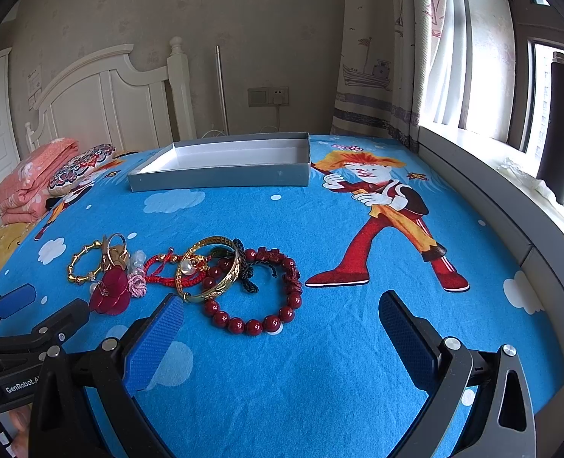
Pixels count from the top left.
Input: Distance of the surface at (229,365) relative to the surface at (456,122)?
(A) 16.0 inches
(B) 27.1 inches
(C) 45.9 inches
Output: (B)
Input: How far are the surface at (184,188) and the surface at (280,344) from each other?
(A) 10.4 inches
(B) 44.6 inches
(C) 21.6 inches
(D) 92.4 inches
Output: (A)
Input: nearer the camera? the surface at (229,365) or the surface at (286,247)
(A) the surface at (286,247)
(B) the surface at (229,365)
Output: (B)
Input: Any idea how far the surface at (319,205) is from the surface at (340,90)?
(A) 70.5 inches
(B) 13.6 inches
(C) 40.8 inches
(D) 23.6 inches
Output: (D)
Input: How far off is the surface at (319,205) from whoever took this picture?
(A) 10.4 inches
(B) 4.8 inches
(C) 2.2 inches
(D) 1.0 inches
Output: (A)
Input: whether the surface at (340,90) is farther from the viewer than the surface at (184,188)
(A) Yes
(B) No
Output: (A)
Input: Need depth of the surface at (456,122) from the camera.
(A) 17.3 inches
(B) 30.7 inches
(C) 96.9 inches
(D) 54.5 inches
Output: (A)
